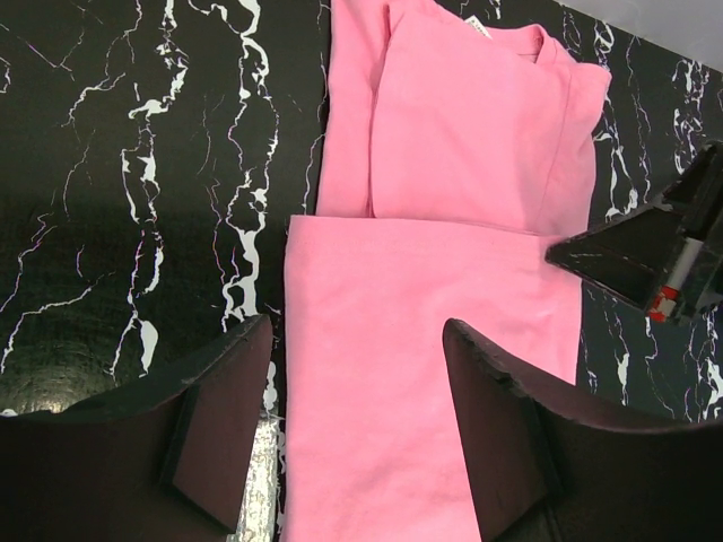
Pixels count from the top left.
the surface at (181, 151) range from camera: 26 cm
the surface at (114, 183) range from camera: 25 cm
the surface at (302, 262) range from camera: 27 cm
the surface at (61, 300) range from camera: 23 cm
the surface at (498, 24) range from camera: 38 cm
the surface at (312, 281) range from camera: 27 cm
